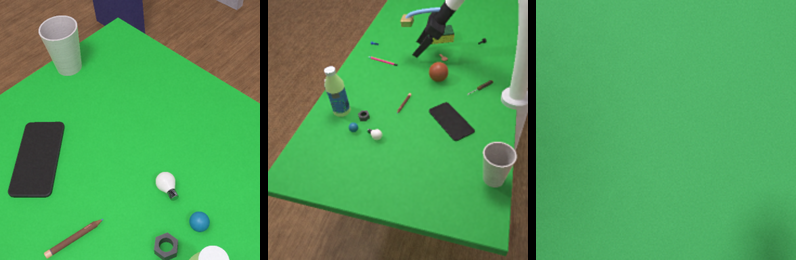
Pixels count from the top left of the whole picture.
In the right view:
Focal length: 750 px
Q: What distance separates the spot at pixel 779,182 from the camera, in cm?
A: 14.9 cm
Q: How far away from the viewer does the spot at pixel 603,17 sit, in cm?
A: 14.1 cm
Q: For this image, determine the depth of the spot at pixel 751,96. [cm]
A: 14.8 cm
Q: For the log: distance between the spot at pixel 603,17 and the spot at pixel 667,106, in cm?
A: 2.0 cm
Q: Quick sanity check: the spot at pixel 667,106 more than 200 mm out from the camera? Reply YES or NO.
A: NO
